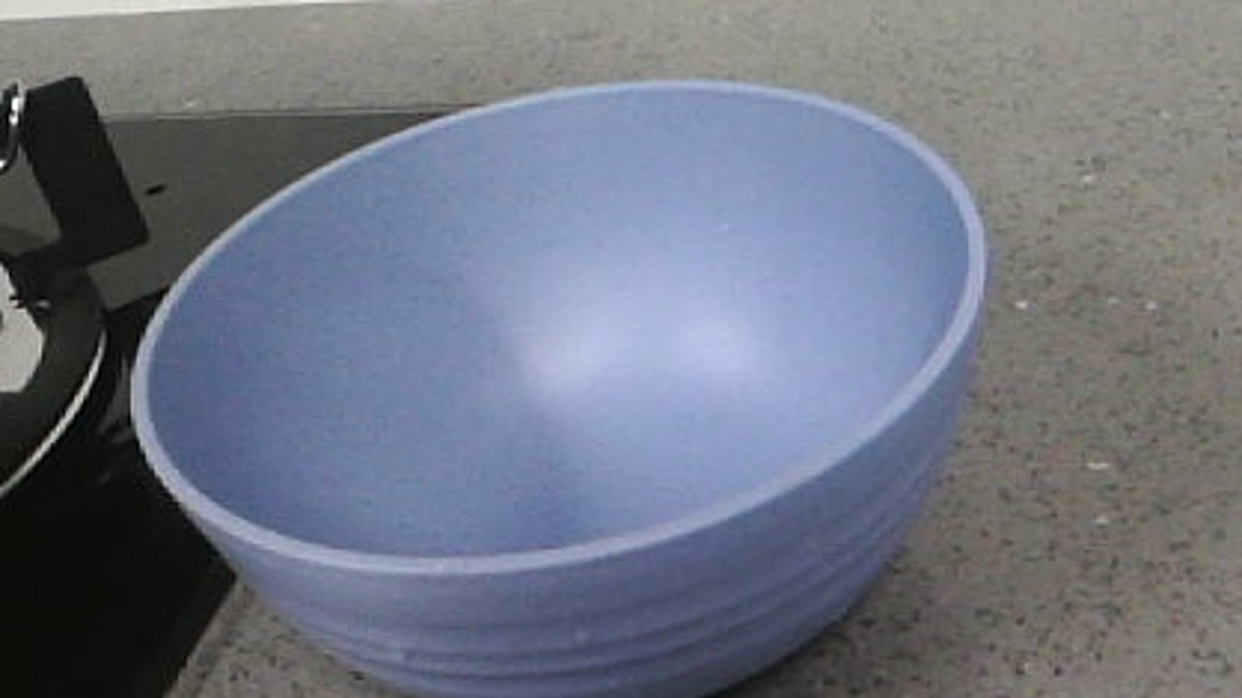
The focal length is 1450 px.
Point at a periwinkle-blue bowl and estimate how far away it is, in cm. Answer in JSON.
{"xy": [563, 399], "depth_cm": 32.8}
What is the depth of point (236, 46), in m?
0.543
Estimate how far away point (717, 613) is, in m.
0.216
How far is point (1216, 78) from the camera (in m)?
0.435
